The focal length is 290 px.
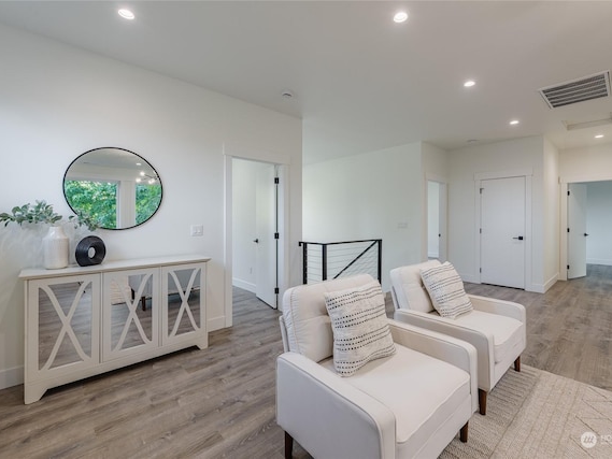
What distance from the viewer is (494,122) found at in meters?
4.15

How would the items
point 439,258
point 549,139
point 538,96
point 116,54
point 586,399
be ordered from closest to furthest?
point 586,399
point 116,54
point 538,96
point 549,139
point 439,258

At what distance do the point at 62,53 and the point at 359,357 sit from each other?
3301 millimetres

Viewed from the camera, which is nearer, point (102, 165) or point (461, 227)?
point (102, 165)

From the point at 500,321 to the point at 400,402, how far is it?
1.41m

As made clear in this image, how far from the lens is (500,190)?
519 centimetres

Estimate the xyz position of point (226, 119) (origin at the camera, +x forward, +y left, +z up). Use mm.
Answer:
(3405, 916, 1273)

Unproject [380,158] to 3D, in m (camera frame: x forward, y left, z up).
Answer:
(5.75, -1.49, 1.42)

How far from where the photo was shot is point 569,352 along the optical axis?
2.65m

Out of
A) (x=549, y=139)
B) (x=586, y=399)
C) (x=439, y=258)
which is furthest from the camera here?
(x=439, y=258)

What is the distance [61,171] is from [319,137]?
3563mm

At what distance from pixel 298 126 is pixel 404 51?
1877 millimetres

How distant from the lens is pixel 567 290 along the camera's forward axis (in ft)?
16.0

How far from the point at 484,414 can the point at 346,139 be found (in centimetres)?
431

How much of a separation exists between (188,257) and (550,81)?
4.12 m

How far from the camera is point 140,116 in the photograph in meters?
2.87

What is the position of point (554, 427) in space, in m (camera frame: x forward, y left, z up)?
(1.70, -1.51, -1.20)

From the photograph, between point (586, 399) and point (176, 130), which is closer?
point (586, 399)

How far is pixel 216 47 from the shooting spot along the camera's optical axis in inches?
98.5

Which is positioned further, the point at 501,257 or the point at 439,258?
the point at 439,258

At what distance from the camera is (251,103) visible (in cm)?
359

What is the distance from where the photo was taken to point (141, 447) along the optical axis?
165 centimetres

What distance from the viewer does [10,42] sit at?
2306mm
